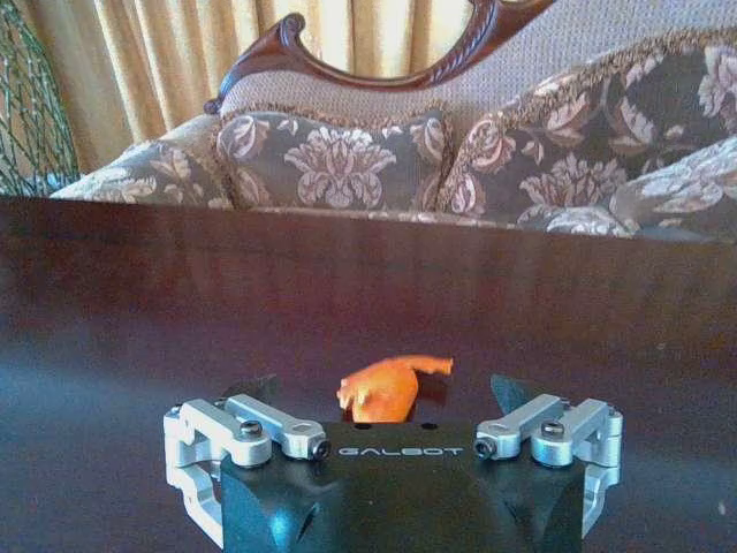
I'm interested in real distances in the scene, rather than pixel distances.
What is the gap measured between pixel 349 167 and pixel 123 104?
1496 mm

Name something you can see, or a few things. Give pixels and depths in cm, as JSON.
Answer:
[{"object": "tiny orange scrap", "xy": [388, 384], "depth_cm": 22.2}, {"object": "table", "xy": [137, 300], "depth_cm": 30.9}]

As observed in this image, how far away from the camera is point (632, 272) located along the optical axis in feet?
1.04

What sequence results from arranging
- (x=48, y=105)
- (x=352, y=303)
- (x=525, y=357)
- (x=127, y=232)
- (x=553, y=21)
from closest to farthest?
(x=525, y=357), (x=352, y=303), (x=127, y=232), (x=553, y=21), (x=48, y=105)

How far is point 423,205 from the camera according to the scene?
4.325ft

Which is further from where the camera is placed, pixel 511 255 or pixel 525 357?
pixel 511 255

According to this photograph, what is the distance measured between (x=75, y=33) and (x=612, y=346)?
257.9cm

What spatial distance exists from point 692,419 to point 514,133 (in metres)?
1.09

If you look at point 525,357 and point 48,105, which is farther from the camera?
point 48,105

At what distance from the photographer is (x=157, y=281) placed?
1.076ft

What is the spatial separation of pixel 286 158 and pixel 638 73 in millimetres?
927

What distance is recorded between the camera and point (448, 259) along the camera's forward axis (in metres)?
0.34

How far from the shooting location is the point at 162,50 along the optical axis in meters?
2.01

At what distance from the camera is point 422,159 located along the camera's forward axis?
1.30 metres

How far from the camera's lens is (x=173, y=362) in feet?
0.85

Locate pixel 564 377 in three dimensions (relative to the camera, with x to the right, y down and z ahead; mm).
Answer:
(107, 52, 238)

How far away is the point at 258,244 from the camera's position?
366 millimetres

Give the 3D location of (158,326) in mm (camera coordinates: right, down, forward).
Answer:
(-130, 30, 284)
